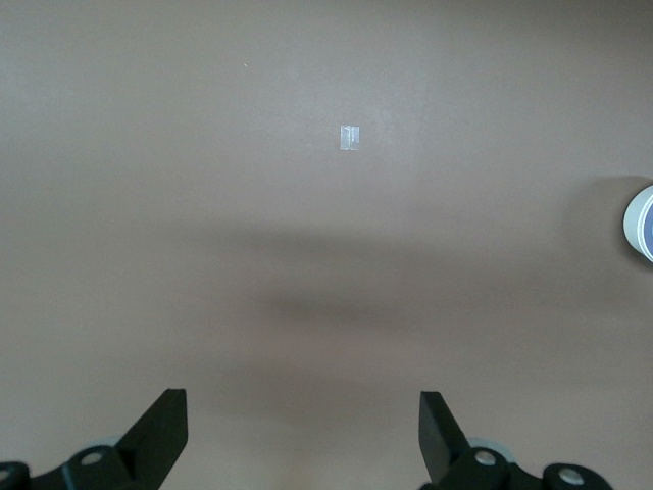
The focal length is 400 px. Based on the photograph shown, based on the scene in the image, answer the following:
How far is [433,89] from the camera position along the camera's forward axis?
19.66 inches

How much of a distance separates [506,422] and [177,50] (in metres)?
0.707

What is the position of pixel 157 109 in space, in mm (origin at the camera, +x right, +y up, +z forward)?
(-227, 184, 518)

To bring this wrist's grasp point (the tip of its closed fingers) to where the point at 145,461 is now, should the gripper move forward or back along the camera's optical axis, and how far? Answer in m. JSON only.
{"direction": "back", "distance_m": 0.046}

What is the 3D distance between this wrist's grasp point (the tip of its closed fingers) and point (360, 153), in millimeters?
409

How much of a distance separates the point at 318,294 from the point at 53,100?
442 millimetres

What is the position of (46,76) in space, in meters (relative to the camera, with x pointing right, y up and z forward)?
(-0.371, 0.227, 0.514)

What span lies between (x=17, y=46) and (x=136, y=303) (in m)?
0.369

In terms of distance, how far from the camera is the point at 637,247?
0.516m

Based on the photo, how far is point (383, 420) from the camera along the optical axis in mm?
615

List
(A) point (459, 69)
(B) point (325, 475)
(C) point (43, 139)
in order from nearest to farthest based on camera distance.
1. (A) point (459, 69)
2. (C) point (43, 139)
3. (B) point (325, 475)

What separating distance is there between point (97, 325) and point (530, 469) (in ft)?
2.334

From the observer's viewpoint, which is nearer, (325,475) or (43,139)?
(43,139)

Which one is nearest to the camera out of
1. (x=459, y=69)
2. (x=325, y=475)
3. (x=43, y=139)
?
(x=459, y=69)

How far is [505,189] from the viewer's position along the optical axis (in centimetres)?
52.5

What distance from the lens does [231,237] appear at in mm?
556

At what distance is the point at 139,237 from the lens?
562 mm

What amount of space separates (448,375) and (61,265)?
59.6cm

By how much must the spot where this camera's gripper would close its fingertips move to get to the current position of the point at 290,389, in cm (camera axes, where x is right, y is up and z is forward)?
(-5.0, -15.4, 44.5)

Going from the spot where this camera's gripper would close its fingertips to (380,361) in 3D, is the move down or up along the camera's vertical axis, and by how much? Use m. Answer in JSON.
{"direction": "down", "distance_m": 0.106}

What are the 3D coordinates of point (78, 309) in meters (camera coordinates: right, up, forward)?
(-0.380, -0.091, 0.593)

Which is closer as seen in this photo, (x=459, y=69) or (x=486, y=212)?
(x=459, y=69)

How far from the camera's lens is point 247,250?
1.837ft

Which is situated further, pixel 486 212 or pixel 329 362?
pixel 329 362

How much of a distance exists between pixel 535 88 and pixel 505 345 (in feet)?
1.162

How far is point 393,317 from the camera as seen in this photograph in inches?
22.65

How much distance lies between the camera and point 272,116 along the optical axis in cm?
51.7
